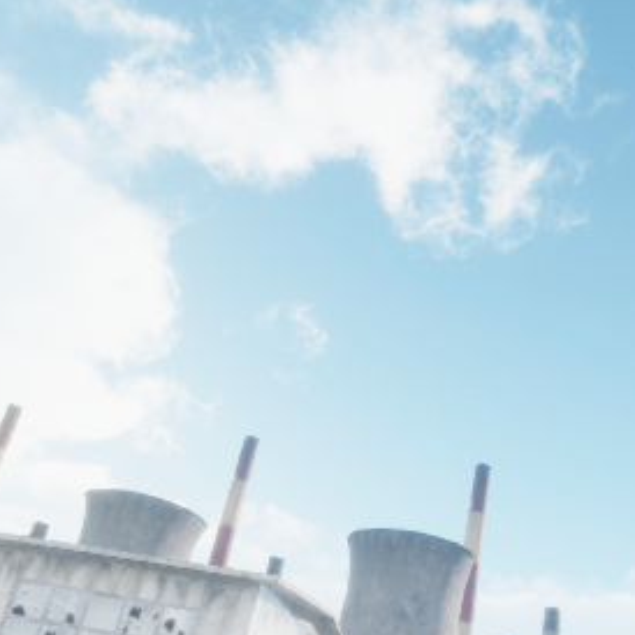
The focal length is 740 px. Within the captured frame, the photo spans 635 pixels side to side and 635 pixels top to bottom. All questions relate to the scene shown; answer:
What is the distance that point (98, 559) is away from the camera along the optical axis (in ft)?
67.9

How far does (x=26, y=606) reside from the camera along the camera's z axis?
35487mm

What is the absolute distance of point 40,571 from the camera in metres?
20.8

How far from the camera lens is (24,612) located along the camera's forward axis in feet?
119

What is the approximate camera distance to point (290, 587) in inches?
797

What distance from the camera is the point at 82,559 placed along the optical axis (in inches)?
818

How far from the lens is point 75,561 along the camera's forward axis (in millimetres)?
20776

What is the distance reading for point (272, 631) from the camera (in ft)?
68.6

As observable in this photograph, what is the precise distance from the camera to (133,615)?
107 feet
